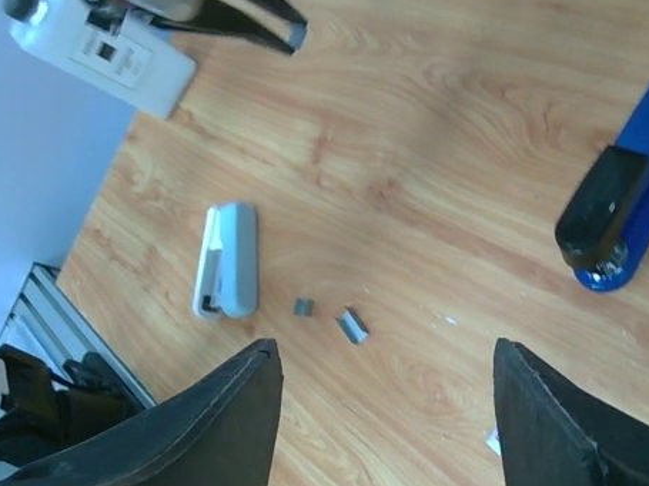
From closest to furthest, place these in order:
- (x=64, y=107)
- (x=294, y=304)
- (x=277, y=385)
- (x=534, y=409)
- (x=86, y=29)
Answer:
1. (x=534, y=409)
2. (x=277, y=385)
3. (x=294, y=304)
4. (x=86, y=29)
5. (x=64, y=107)

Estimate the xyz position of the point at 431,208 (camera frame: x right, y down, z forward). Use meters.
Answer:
(0.080, -0.025, 0.449)

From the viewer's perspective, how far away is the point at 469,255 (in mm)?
417

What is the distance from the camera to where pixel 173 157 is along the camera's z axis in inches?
27.20

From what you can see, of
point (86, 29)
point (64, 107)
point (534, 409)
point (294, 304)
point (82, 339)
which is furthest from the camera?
point (64, 107)

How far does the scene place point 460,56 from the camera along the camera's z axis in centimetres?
47.2

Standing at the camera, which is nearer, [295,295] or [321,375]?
[321,375]

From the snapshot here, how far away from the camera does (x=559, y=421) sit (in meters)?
0.087

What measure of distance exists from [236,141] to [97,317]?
0.258 metres

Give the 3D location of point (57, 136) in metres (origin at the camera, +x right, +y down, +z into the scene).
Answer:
(-0.320, -0.128, 0.784)

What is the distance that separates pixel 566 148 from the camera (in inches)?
15.42

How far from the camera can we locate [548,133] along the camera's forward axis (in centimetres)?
40.4

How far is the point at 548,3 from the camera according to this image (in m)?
0.432

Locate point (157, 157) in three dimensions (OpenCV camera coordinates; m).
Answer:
(-0.184, -0.094, 0.714)

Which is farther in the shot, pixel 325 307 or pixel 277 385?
pixel 325 307

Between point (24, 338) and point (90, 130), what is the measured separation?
272 mm

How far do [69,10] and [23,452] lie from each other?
39.7 centimetres

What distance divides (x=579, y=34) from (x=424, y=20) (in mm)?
139

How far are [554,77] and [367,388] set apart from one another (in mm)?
256

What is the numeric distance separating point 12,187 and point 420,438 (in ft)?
1.995

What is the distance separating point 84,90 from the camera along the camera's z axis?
30.82 inches

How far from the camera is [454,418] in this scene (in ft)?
1.283

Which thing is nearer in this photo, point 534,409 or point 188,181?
point 534,409
